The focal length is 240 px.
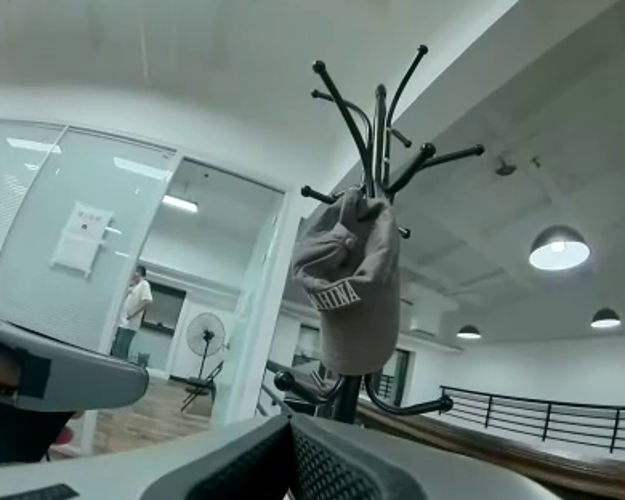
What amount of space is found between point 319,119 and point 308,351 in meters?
4.55

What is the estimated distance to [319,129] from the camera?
93.41 inches

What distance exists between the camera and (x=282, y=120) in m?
2.23

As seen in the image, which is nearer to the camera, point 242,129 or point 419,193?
point 242,129

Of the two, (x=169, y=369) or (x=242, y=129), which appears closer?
(x=242, y=129)

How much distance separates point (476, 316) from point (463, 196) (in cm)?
360.5

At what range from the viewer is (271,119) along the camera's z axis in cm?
218.7

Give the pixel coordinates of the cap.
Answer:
[350,276]

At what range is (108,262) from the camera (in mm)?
1300

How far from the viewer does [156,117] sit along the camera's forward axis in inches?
69.49

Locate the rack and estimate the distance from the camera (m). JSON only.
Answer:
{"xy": [377, 129], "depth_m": 0.495}

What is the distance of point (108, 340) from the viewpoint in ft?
3.74

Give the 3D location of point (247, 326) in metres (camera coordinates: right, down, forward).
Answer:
(-0.468, 0.543, 1.640)

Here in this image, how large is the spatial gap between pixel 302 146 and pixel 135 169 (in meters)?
1.42

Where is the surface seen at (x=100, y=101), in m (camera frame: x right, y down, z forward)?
(-1.843, -1.453, 1.618)

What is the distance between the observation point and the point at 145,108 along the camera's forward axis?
175.5cm

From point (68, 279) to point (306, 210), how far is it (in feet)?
5.97

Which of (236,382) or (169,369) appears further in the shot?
(169,369)

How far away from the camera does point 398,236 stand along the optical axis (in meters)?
0.31
